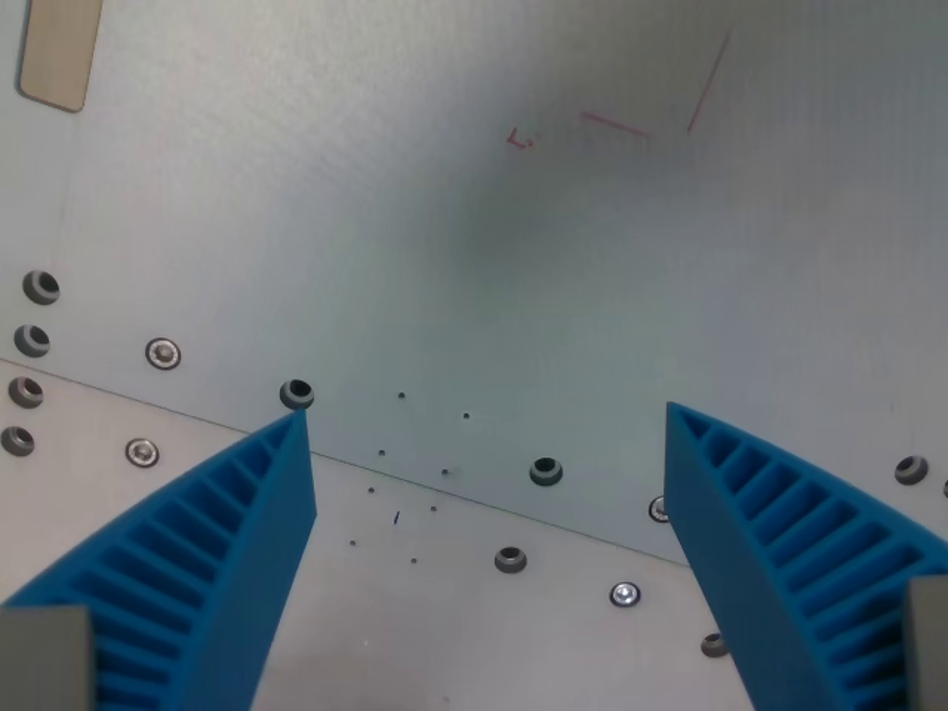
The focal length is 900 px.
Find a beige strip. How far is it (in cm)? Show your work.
Pixel: (59, 51)
Opposite edges: (23, 48), (92, 57)
Size in pixels = √((92 − 23)² + (57 − 48)²) = 70 px
Real size ≈ 3.1 cm
Depth = focal length × real size / size in pixels = 900 × 3.1 / 70 = 39.9 cm
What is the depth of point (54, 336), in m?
0.457
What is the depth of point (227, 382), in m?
0.466
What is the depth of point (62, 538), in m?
0.504
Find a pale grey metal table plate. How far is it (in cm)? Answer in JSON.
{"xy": [445, 221], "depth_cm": 43.3}
